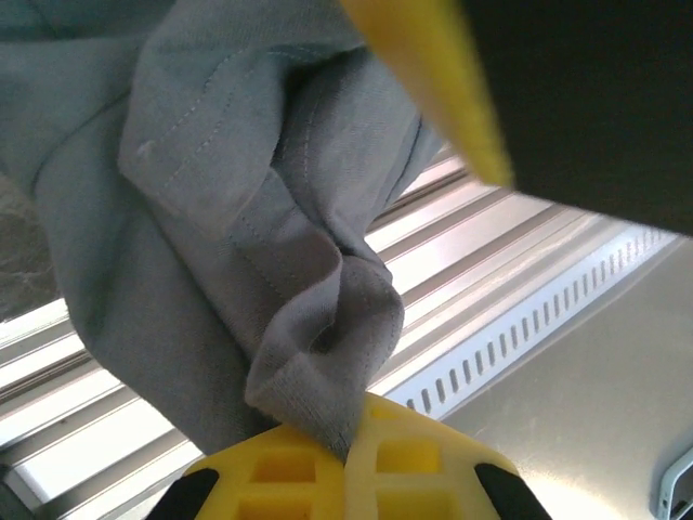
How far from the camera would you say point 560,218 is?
275mm

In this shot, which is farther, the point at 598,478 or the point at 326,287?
the point at 598,478

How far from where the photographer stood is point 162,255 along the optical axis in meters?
0.10

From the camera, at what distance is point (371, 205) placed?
12.8 cm

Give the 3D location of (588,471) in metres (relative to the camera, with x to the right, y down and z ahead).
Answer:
(0.223, 0.190, 0.381)

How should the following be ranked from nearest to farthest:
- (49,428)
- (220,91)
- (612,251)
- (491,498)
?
1. (491,498)
2. (220,91)
3. (49,428)
4. (612,251)

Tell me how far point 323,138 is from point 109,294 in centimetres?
6.2

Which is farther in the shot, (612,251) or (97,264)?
(612,251)

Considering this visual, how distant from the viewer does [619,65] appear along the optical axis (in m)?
0.03

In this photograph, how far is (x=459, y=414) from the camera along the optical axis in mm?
273

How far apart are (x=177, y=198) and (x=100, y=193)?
0.02 metres

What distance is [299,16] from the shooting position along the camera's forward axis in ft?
0.26

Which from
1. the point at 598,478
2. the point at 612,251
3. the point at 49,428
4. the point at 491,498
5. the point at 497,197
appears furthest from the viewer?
the point at 598,478

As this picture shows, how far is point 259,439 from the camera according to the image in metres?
0.07

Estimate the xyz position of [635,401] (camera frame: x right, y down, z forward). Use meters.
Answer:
(0.276, 0.132, 0.395)

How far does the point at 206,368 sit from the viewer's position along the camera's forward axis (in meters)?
0.10

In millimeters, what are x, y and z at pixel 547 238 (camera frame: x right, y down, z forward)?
(133, -14, 273)

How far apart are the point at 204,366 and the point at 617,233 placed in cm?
32.5

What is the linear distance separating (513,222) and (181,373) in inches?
8.50

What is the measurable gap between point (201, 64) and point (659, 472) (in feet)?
1.99

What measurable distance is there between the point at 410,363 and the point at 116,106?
0.19 m

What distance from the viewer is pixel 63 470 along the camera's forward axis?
159 millimetres

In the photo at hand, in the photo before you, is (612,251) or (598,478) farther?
(598,478)
